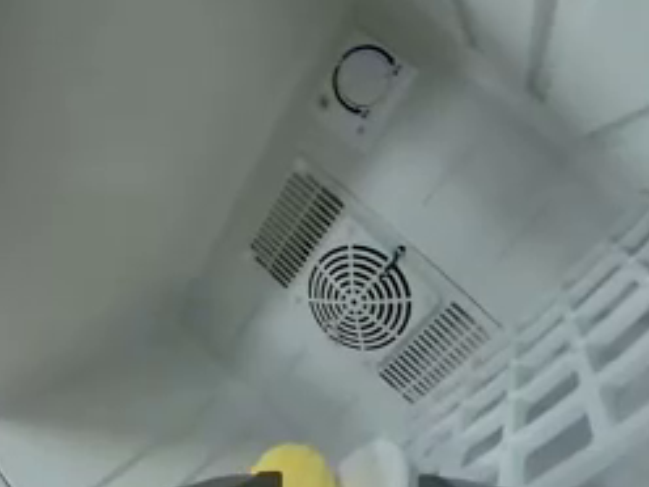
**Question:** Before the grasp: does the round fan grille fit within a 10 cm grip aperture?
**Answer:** yes

